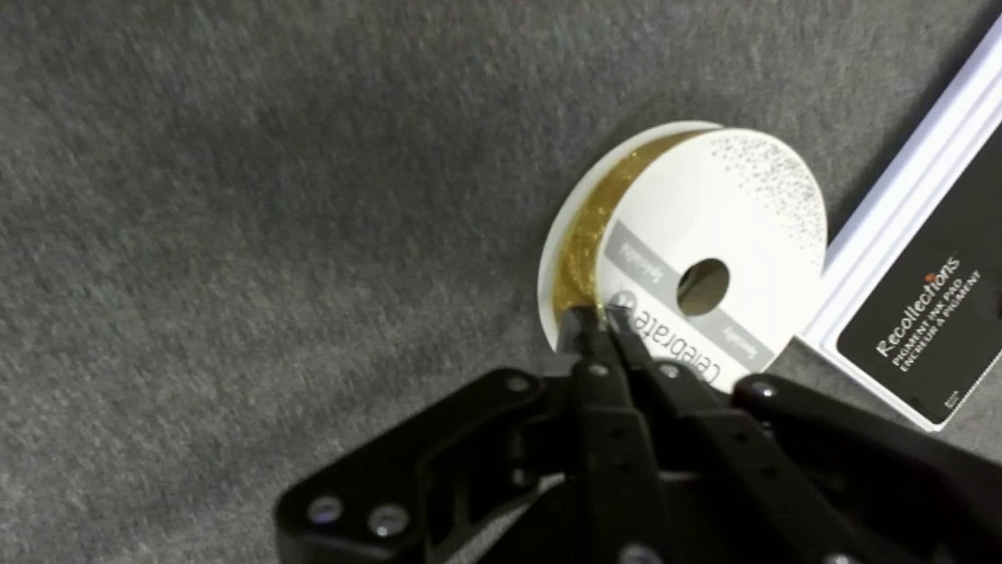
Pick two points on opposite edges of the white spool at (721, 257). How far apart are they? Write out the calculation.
True span ≈ 9.1 cm
Edge pixels: (557, 217), (819, 281)
Span in pixels = √((819 − 557)² + (281 − 217)²) = 270 px
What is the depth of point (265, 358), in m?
0.175
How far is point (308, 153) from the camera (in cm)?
15.8
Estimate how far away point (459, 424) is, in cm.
10.5
